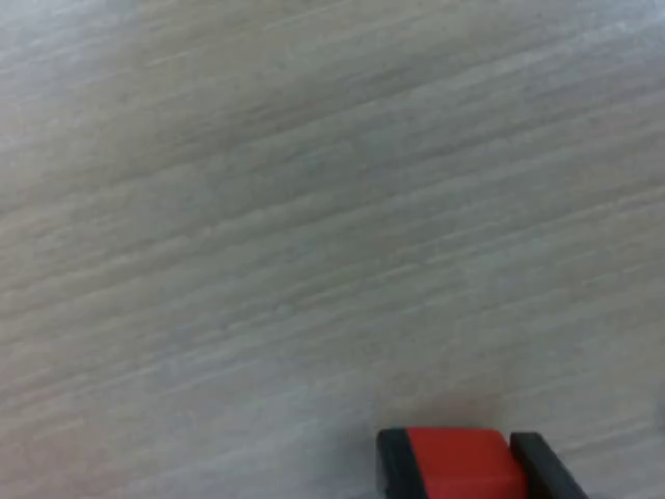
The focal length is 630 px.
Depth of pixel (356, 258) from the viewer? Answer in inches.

Seen from the camera, pixel (356, 258) lies at a depth of 6.4 in.

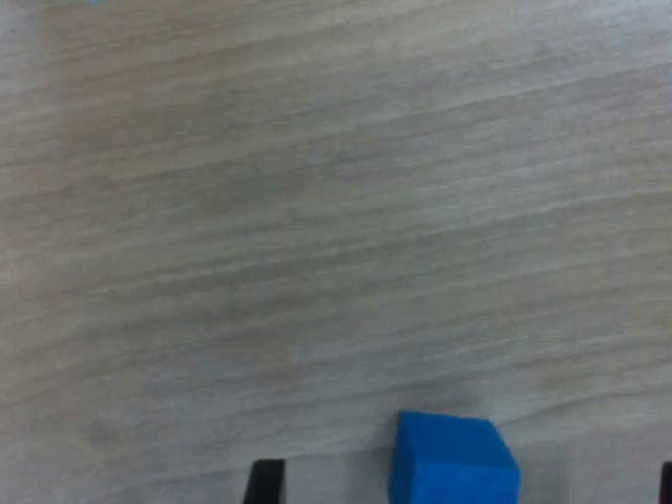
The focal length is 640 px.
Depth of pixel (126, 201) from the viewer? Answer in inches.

Seen from the camera, pixel (126, 201) lies at a depth of 6.2 in.

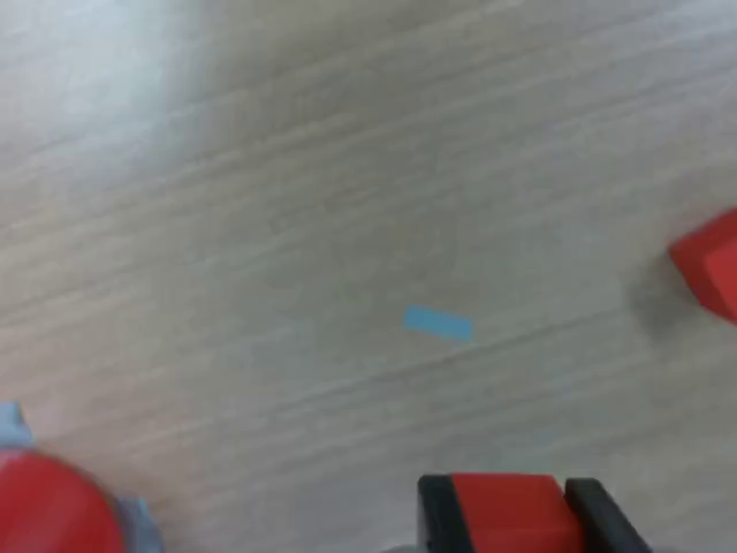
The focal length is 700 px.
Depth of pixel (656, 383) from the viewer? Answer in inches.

Seen from the camera, pixel (656, 383) lies at a depth of 9.5 in.

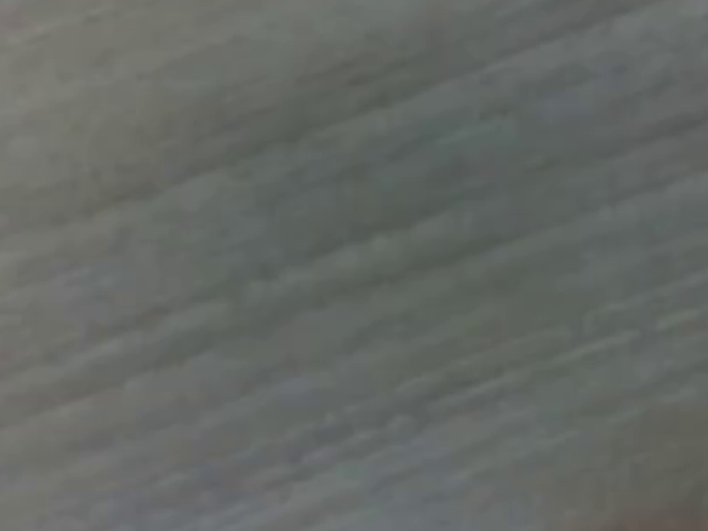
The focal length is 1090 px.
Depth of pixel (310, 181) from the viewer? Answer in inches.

Seen from the camera, pixel (310, 181) lies at a depth of 6.0 in.

